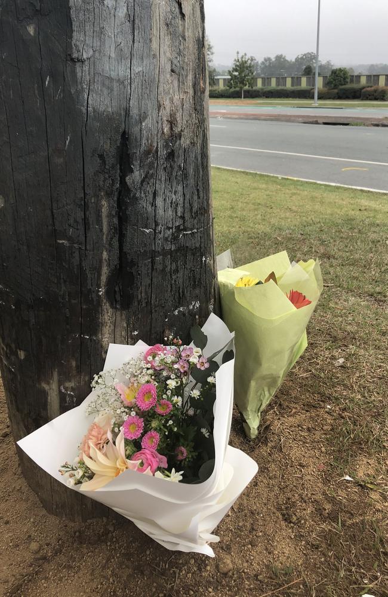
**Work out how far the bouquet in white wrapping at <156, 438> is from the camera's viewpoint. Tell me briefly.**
The depth is 99.8 centimetres.

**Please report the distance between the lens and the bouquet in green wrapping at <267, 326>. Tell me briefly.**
Maybe 113.2 centimetres.

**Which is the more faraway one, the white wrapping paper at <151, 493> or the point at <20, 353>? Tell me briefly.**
the point at <20, 353>

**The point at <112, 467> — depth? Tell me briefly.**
Close to 97.7 centimetres.

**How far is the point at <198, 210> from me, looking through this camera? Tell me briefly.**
Maybe 107.3 centimetres.

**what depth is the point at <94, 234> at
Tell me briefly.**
98.9 centimetres or so.

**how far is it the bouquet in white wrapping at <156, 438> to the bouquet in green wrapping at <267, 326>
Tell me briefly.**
~28.7 centimetres

